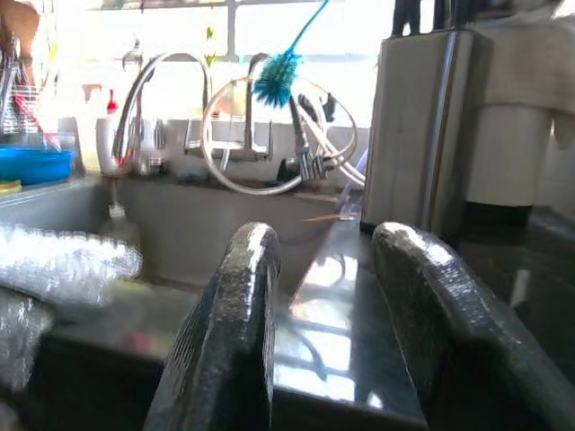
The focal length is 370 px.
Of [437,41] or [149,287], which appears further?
[437,41]

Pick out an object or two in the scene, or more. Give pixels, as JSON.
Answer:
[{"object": "faucet", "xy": [168, 57]}]

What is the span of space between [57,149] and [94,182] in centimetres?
17.0

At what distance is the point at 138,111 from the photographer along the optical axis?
2.641 feet

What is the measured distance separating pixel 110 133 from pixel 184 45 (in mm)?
251

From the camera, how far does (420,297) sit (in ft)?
0.231

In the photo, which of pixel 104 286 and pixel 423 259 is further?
pixel 104 286

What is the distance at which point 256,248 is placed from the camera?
8.0 cm

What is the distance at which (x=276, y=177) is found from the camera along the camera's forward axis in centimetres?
76.3

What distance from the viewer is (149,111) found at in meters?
0.812

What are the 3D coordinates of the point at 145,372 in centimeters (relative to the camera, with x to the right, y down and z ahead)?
(-8.8, 10.2, 22.4)

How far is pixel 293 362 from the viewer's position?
0.730 feet

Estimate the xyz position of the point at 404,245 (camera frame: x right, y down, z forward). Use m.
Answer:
(0.027, 0.008, 0.081)

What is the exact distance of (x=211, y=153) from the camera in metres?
0.737

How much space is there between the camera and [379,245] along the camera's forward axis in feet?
0.313

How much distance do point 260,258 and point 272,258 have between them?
0.038ft

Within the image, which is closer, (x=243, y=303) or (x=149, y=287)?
(x=243, y=303)
